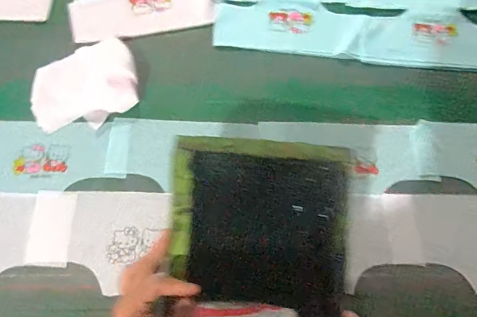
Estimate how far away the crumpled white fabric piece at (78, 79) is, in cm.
64.9
